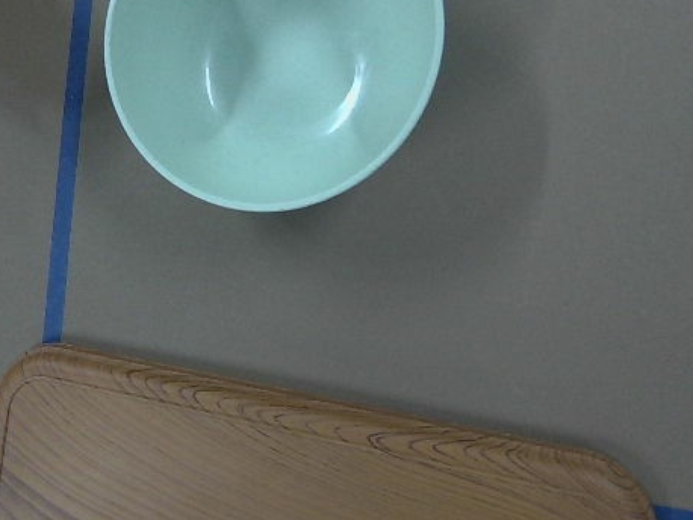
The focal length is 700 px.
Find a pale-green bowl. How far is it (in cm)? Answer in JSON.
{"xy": [274, 24], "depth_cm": 32.2}
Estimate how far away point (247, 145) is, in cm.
31.6
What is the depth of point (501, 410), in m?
0.30
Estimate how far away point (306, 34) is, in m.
0.32
